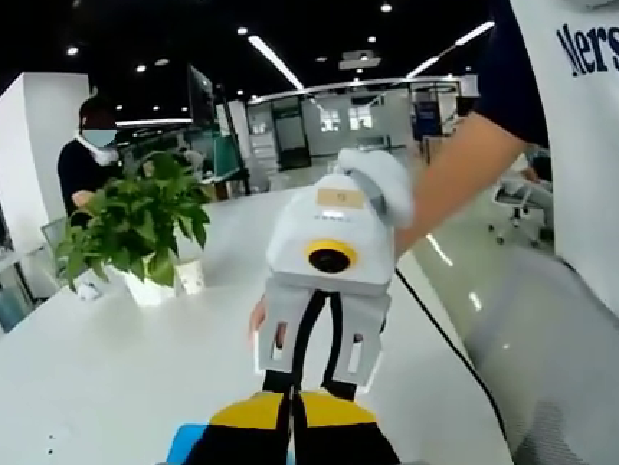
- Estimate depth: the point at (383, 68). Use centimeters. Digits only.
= 531.6
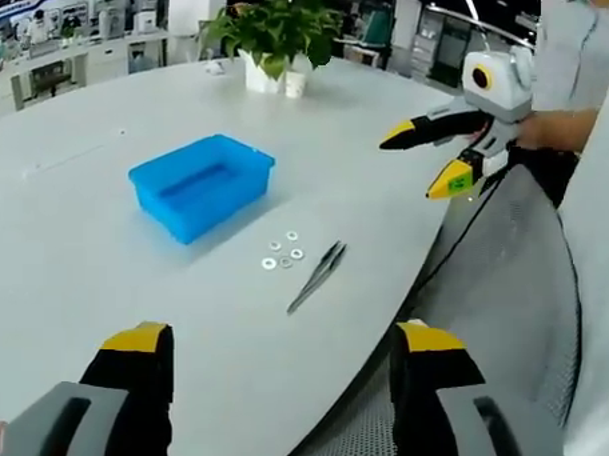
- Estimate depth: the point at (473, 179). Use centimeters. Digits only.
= 23.3
